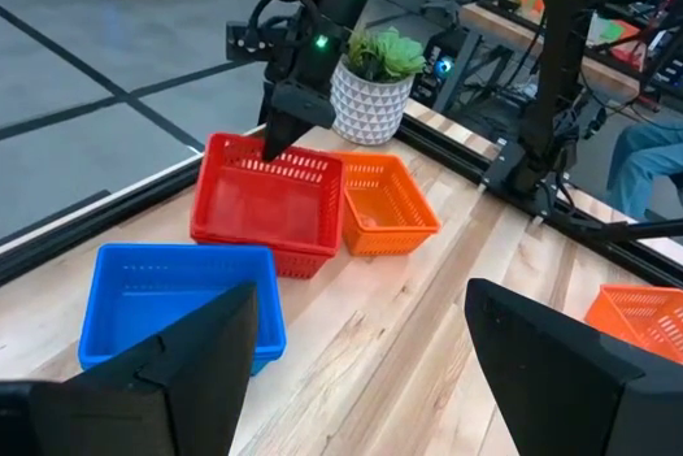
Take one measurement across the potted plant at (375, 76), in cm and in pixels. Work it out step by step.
True span ≈ 19.7 cm
Edges: (350, 139), (395, 28)
Apparent span = √((395 - 350)² + (139 - 28)²) = 120 px
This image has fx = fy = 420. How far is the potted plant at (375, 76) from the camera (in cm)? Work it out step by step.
Distance = focal length · true span / apparent span = 420 · 19.7 / 120 = 69.0 cm
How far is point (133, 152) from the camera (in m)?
2.069
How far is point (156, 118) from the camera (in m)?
2.319
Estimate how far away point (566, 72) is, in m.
0.577
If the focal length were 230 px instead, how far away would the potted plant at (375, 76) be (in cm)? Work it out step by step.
Distance = focal length · true span / apparent span = 230 · 19.7 / 120 = 37.8 cm
